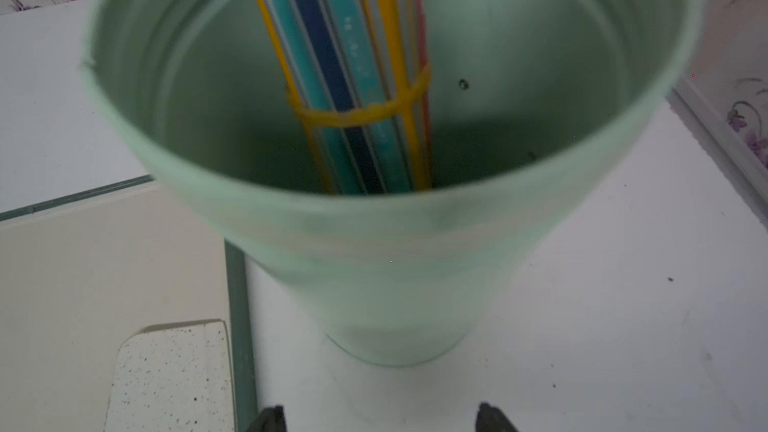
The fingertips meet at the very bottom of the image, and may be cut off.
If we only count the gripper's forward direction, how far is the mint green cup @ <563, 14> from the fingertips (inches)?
1.7
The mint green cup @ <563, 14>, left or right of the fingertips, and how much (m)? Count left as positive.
-0.050
